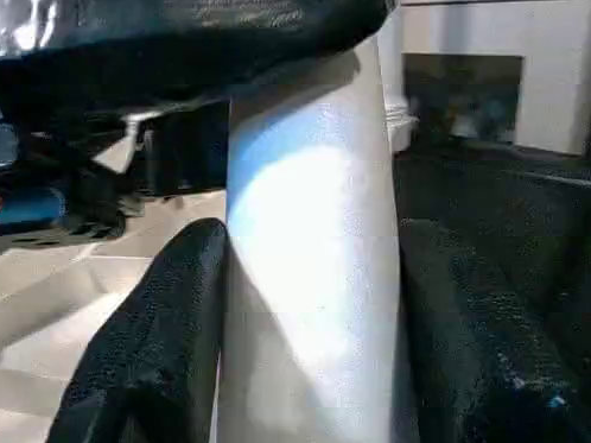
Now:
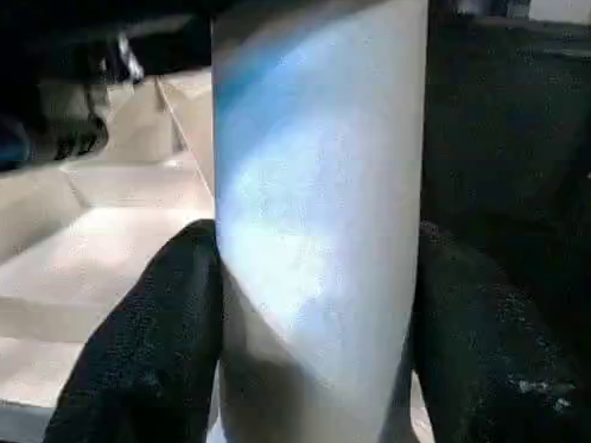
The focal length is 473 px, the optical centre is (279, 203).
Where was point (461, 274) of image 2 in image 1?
on the gripper
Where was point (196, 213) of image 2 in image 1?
hidden
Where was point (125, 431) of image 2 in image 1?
on the gripper
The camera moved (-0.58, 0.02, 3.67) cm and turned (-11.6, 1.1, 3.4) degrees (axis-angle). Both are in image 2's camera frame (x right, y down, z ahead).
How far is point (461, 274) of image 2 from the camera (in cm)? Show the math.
Match in image 1: it moves with the camera, so can't triangulate
Depth by eye ≈ 8.2 cm
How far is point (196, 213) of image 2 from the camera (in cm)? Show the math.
Match in image 1: hidden, so can't triangulate
Depth by eye ≈ 34.1 cm
